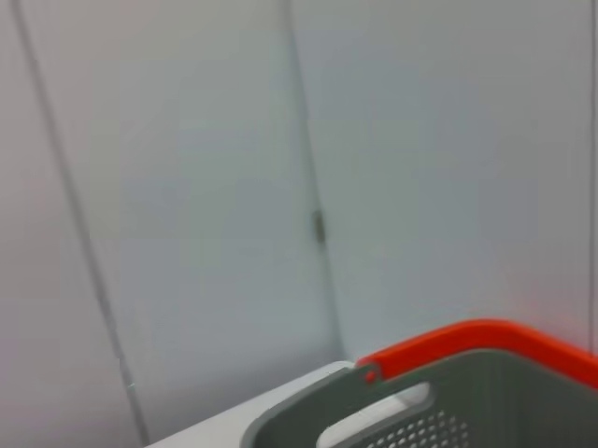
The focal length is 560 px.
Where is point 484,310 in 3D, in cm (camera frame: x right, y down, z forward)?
(16.9, 8.0, 53.8)

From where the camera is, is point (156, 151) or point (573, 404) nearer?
point (573, 404)

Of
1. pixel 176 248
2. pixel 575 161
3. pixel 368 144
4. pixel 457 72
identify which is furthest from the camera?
pixel 176 248

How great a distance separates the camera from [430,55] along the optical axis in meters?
0.502

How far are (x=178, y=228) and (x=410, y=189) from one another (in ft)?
1.015

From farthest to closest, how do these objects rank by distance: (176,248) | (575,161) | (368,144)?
1. (176,248)
2. (368,144)
3. (575,161)

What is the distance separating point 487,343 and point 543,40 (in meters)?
0.249

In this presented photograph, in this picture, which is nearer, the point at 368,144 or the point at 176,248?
the point at 368,144

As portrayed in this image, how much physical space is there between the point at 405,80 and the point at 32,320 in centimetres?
52.5

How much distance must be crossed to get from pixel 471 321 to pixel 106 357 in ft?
1.586

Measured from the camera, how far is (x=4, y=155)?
64.2 centimetres

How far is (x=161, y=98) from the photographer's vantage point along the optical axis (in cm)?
67.8

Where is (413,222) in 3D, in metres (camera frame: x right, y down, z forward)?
(0.114, -0.004, 0.597)

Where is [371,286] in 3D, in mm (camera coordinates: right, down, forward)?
(83, 76, 714)

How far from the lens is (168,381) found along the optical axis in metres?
0.783

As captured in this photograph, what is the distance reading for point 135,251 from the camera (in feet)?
2.359

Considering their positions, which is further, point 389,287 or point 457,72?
point 389,287

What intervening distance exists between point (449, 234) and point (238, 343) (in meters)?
0.378

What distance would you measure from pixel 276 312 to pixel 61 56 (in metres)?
0.424

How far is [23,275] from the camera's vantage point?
683 millimetres

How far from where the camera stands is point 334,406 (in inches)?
17.86

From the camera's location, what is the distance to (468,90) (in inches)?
18.66

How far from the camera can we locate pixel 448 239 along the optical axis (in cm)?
55.5
